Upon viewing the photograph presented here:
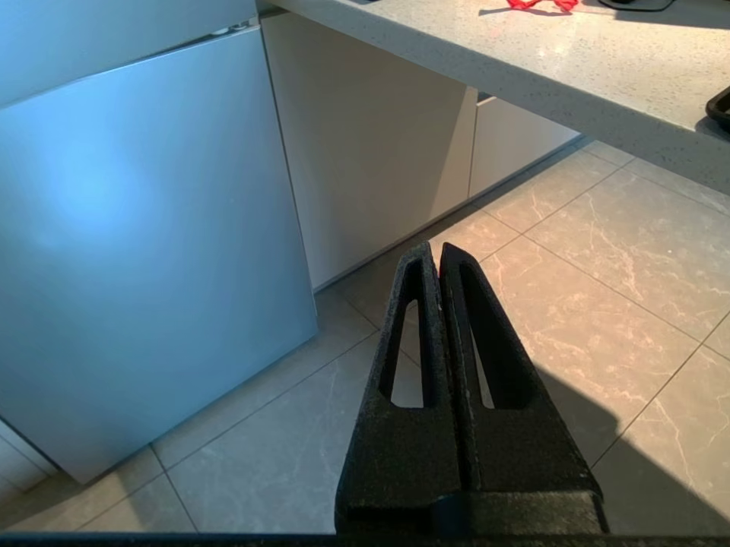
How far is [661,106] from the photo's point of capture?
410 millimetres

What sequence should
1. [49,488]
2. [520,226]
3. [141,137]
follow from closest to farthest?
1. [141,137]
2. [49,488]
3. [520,226]

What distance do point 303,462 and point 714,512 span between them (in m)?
0.833

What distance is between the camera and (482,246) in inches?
59.15

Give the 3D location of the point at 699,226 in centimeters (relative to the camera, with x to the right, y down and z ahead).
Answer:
(105.2, -14.8, 149.7)

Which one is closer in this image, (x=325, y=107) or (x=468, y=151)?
(x=325, y=107)

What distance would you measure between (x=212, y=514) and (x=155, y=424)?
0.227 metres

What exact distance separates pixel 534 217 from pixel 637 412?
2.297 feet

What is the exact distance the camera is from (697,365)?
117.0 centimetres

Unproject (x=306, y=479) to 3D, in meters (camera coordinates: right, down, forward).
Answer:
(-0.118, 0.423, 1.043)

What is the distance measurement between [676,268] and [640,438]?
583 millimetres

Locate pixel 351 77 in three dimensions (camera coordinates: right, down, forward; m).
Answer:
(-0.025, -0.400, 1.013)

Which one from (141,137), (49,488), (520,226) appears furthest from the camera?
(520,226)

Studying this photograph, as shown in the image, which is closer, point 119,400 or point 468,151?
point 119,400

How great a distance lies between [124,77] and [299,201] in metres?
0.459

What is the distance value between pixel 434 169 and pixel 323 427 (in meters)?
0.721

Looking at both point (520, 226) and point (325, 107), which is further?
point (520, 226)

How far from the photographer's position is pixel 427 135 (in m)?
1.255

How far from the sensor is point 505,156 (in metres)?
1.528

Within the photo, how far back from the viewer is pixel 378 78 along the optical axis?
105.9 cm

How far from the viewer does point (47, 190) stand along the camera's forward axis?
0.714 m

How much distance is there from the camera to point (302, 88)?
0.958 metres

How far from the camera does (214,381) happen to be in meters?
1.130
